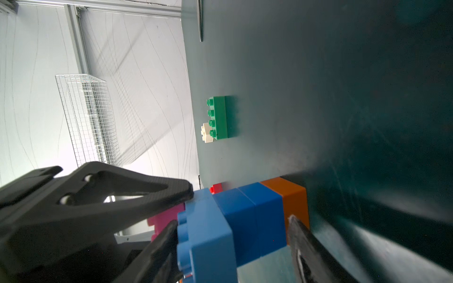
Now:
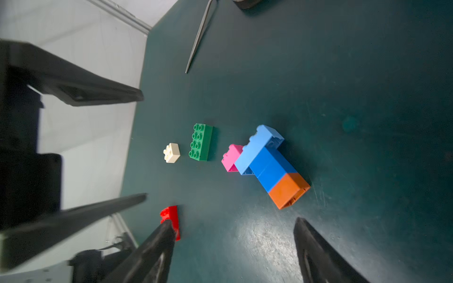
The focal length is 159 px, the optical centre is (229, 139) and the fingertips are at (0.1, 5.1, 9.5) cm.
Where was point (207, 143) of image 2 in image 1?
[222, 117]
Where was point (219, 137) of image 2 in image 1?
[236, 107]
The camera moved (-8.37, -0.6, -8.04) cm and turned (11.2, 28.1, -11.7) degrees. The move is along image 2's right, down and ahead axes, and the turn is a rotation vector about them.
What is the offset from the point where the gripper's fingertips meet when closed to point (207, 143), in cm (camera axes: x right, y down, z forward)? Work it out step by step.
Same point in image 1: (222, 117)
Lens distortion: small
Corrected for the turn = (222, 117) rotated by (-11.2, -28.1, 11.7) degrees = (138, 138)
Shift in x = 138 - 207 = -69 px
Pixels from centre = 138 - 229 = -91 px
Depth = (focal length * move right - pixels from centre * move ahead) / shift = (159 * (-8.37) - (-91) * (-8.04)) / (-69) = (-1330.83 - 731.64) / (-69) = -2062.47 / (-69) = 29.9 cm
Right of the camera ~ -4.3 cm
Down from the camera ~ 0.7 cm
From the fingertips = (right, down, depth) - fingertips = (-4.3, 0.7, 29.9) - (0.1, 5.1, 9.5) = (-4.4, -4.4, 20.4) cm
Between the fingers? no
